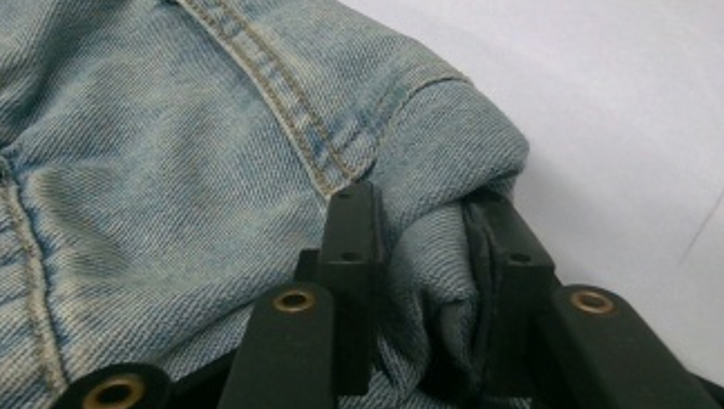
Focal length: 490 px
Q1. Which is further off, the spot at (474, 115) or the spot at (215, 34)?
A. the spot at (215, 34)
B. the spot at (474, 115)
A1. A

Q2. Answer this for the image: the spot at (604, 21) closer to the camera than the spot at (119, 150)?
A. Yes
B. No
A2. B

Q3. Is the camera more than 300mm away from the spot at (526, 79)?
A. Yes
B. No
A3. B

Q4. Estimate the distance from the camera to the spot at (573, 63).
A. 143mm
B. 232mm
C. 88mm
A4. A

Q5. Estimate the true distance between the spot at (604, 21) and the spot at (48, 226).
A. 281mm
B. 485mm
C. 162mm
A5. C

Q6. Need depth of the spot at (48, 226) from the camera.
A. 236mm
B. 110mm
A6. B

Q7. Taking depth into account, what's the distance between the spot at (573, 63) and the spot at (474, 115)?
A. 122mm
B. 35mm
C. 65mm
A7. C

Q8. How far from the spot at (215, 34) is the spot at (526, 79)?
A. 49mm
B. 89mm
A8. B

